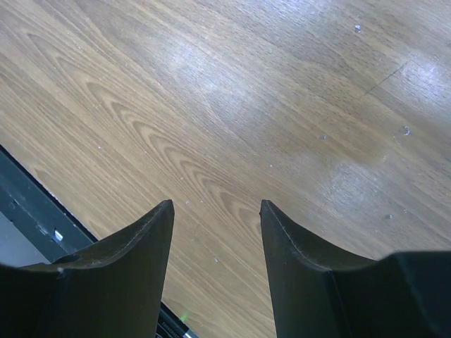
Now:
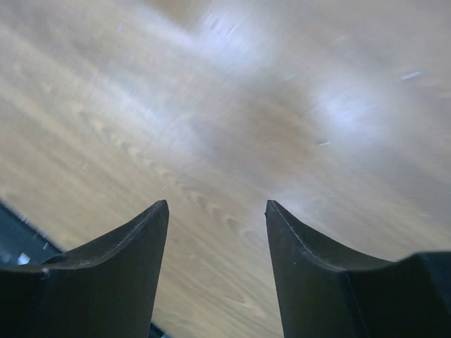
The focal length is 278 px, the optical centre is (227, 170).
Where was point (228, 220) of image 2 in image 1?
[257, 225]
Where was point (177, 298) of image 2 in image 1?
[200, 299]
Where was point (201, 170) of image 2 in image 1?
[225, 160]
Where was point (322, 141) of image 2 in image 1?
[402, 130]
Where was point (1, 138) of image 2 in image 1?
[22, 112]
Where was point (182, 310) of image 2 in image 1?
[206, 312]
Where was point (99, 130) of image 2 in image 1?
[109, 106]
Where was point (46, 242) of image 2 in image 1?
[76, 220]
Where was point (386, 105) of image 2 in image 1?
out of view
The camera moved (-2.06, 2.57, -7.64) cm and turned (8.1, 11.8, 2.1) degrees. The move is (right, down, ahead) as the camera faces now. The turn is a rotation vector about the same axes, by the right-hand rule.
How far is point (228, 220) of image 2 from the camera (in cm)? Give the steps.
In image 1: (257, 225)
Lens distortion: small
With the camera's turn undone = (257, 225) rotated by (-8.1, -11.8, -2.1) degrees = (202, 267)
Shift in y = 267 - 220 = 47 px
Pixels from centre = 267 - 170 = 97 px
Depth = (focal length * move down - pixels from centre * move ahead) / shift = (278 * 2.57 - 97 * (-7.64)) / 47 = (714.46 - (-741.08)) / 47 = 1455.54 / 47 = 31.0 cm
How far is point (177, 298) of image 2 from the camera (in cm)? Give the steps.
In image 1: (200, 299)
Lens distortion: small
With the camera's turn undone = (200, 299) rotated by (-8.1, -11.8, -2.1) degrees = (141, 360)
Shift in y = 360 - 298 = 62 px
Pixels from centre = 360 - 170 = 190 px
Depth = (focal length * move down - pixels from centre * move ahead) / shift = (278 * 2.57 - 190 * (-7.64)) / 62 = (714.46 - (-1451.6)) / 62 = 2166.06 / 62 = 34.9 cm
